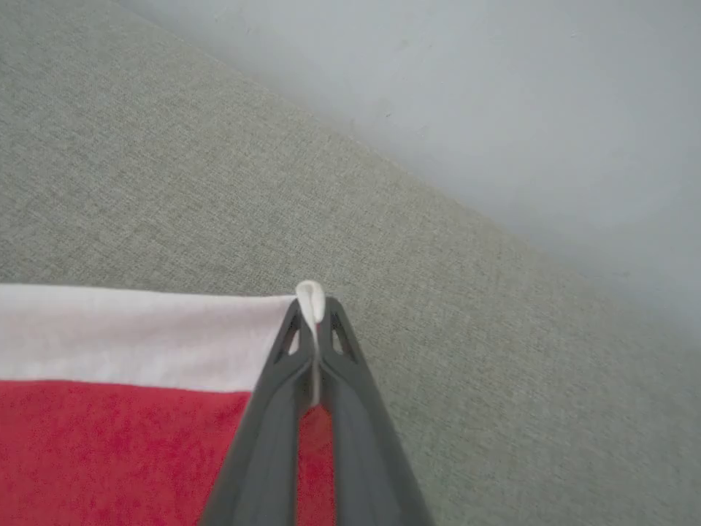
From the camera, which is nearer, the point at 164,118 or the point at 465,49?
the point at 164,118

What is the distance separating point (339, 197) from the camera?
17.4 cm

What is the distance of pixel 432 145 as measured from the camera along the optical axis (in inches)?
12.72

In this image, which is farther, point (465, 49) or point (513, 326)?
point (465, 49)

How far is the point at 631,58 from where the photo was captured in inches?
8.96

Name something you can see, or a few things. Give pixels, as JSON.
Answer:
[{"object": "garment", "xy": [72, 409]}, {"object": "pale wall", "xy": [509, 88]}]

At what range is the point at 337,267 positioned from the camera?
0.506 ft

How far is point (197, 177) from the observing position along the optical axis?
6.31 inches

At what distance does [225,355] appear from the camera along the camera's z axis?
0.129 metres

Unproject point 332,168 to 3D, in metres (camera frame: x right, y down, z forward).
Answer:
(-0.009, -0.047, 0.183)

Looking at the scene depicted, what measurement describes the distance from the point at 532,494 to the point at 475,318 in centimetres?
6.9

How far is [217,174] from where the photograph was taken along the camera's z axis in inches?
6.44

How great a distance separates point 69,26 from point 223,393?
0.735ft

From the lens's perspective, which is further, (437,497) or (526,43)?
(526,43)

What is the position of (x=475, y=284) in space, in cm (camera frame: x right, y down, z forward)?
(5.6, 1.0, 16.7)

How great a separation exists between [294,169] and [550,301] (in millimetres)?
136

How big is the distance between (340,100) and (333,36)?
1.94 inches

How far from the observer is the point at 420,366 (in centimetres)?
14.0
